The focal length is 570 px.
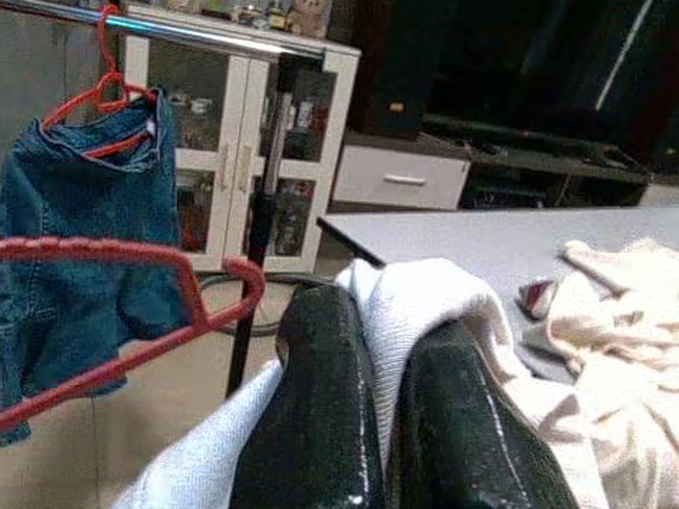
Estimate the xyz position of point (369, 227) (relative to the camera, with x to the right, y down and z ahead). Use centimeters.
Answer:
(4.0, -3.7, 78.4)

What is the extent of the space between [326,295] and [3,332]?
0.658 metres

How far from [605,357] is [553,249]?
353 millimetres

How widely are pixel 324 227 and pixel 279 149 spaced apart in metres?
0.133

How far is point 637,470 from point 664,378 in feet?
0.342

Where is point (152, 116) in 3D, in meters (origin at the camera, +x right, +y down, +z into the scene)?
(-0.233, -0.172, 0.708)

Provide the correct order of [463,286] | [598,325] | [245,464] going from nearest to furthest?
1. [245,464]
2. [463,286]
3. [598,325]

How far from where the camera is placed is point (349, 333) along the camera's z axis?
7.7cm

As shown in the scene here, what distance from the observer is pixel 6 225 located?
1.996 ft

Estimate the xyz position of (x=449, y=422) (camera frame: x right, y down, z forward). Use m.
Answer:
(0.012, 0.019, 0.065)

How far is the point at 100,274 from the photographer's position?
698 mm

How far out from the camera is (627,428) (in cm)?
45.9

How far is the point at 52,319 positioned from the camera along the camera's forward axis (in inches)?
26.18

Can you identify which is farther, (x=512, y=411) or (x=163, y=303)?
(x=163, y=303)

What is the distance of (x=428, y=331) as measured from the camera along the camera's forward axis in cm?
8.1

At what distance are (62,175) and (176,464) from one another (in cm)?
60.9

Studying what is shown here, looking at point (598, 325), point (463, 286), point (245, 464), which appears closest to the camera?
point (245, 464)

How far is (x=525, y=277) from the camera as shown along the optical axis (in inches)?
28.53

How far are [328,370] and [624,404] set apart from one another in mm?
485

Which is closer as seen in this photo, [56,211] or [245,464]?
[245,464]

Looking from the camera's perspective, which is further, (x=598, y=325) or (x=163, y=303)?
(x=163, y=303)

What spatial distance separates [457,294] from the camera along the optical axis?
0.284ft

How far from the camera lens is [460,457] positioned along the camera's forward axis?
0.061 meters
